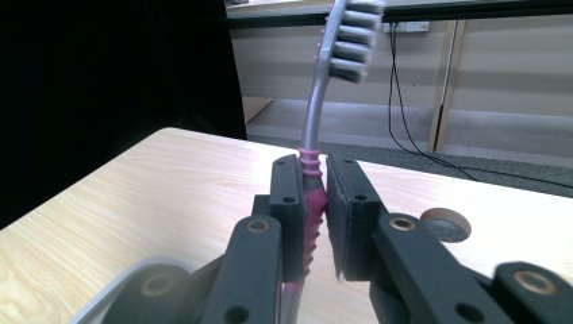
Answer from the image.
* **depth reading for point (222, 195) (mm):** 418
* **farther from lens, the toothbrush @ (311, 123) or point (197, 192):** point (197, 192)
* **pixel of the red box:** not in the image
